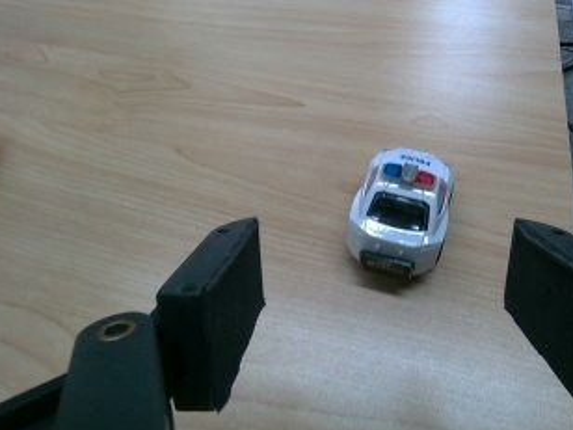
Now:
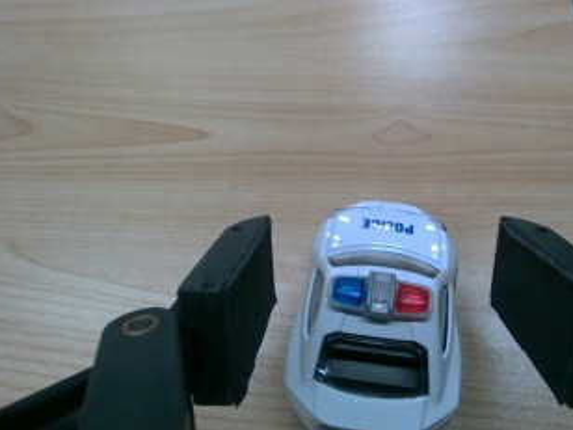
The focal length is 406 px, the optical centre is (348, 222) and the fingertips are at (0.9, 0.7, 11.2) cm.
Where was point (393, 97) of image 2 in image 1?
[427, 100]
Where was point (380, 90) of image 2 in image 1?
[419, 95]
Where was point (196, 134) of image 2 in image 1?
[296, 104]
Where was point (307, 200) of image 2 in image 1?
[364, 150]
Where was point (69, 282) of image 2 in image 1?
[211, 173]
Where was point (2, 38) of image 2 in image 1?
[172, 31]
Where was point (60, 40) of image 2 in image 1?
[210, 36]
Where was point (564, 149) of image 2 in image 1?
[536, 146]
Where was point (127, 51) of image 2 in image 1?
[253, 49]
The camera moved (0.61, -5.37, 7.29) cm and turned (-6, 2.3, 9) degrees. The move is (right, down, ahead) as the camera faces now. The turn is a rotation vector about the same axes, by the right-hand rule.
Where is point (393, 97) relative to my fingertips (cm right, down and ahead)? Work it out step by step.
Same point in image 1: (427, 100)
Lens distortion: small
Corrected for the turn = (427, 100) rotated by (6, -2.3, -9) degrees = (389, 43)
Disparity in y = 43 - 97 = -54 px
Pixels from centre = 43 - 222 = -179 px
Depth = (focal length * move down - pixels from centre * move ahead) / disparity = (406 * (-5.37) - (-179) * 7.29) / (-54) = (-2180.22 - (-1304.91)) / (-54) = -875.31 / (-54) = 16.2 cm
Right of the camera = (x - centre x) * depth / focal length = (393 - 348) * 16.2 / 406 = 1.8 cm
Down from the camera = (y - centre y) * depth / focal length = (97 - 222) * 16.2 / 406 = -5.0 cm
From the fingertips = (right, down, depth) - fingertips = (1.8, -5.0, 16.2) - (0.9, 0.7, 11.2) = (0.9, -5.7, 5.0) cm
If I closed now, would that point be between the fingertips? no
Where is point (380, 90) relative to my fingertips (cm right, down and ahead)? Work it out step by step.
Same point in image 1: (419, 95)
Lens distortion: small
Corrected for the turn = (419, 95) rotated by (6, -2.3, -9) degrees = (380, 39)
Disparity in y = 39 - 90 = -51 px
Pixels from centre = 39 - 222 = -183 px
Depth = (focal length * move down - pixels from centre * move ahead) / disparity = (406 * (-5.37) - (-183) * 7.29) / (-51) = (-2180.22 - (-1334.07)) / (-51) = -846.15 / (-51) = 16.6 cm
Right of the camera = (x - centre x) * depth / focal length = (380 - 348) * 16.6 / 406 = 1.3 cm
Down from the camera = (y - centre y) * depth / focal length = (90 - 222) * 16.6 / 406 = -5.4 cm
From the fingertips = (right, down, depth) - fingertips = (1.3, -5.4, 16.6) - (0.9, 0.7, 11.2) = (0.4, -6.1, 5.4) cm
If I closed now, would that point be between the fingertips? no
